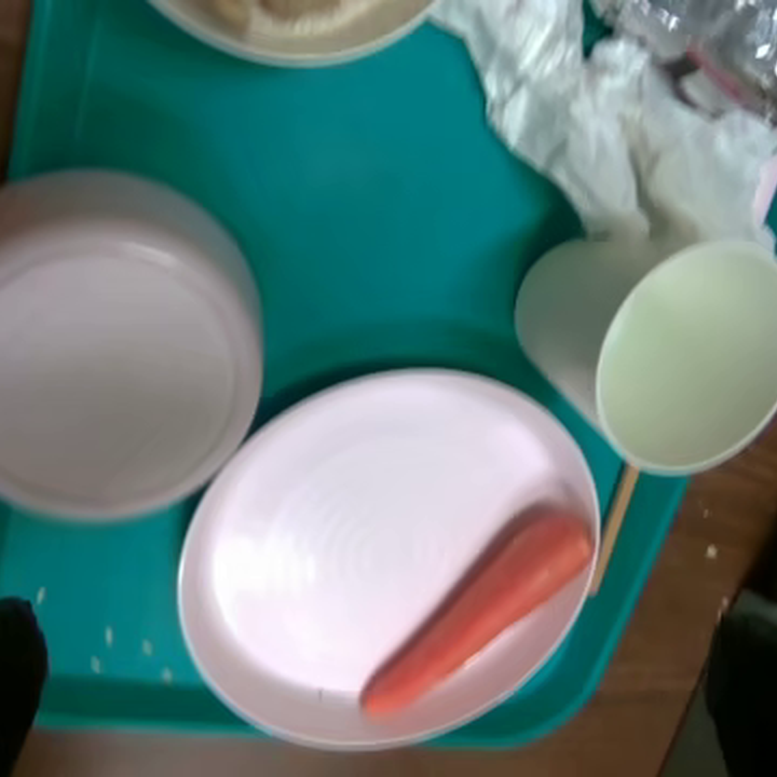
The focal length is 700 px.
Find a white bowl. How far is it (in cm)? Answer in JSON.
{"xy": [85, 309], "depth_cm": 19.9}
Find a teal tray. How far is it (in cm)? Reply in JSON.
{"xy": [387, 214], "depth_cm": 26.9}
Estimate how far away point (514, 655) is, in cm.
33.8
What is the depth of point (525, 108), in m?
0.25
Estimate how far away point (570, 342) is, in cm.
23.9
